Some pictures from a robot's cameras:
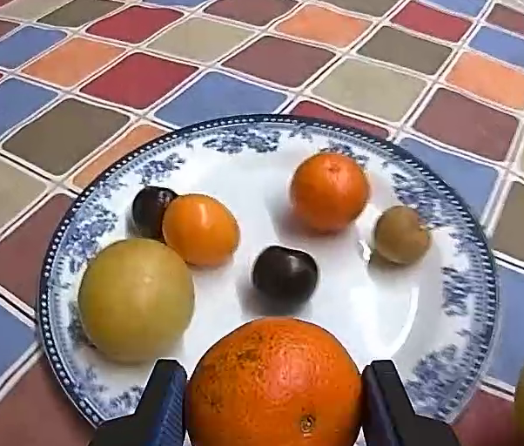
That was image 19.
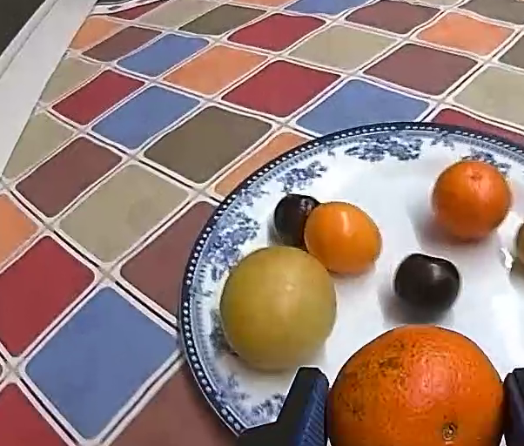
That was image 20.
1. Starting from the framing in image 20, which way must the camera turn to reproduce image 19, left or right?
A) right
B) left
A) right
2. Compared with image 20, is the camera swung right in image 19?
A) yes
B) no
A) yes
